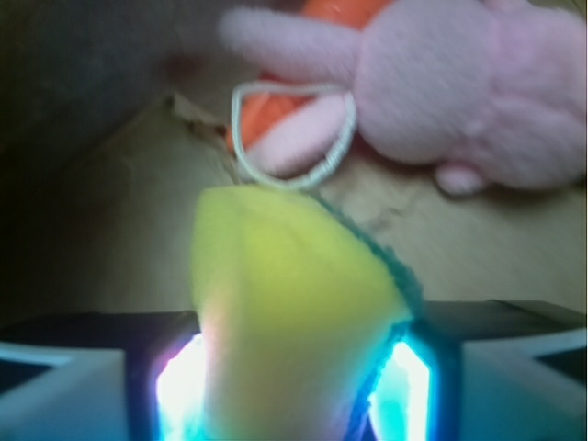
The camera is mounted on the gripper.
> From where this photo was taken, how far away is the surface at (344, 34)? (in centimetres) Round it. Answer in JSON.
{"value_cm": 6}
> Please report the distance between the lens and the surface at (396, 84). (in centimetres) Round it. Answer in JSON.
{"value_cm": 6}
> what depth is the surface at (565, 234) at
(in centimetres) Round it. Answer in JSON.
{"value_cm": 7}
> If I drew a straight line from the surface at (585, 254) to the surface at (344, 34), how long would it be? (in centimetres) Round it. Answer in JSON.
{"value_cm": 8}
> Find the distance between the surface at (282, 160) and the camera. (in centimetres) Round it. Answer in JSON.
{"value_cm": 7}
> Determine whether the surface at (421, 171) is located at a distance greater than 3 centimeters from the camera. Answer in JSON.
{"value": true}
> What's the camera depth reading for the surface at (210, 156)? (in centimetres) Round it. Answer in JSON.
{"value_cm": 8}
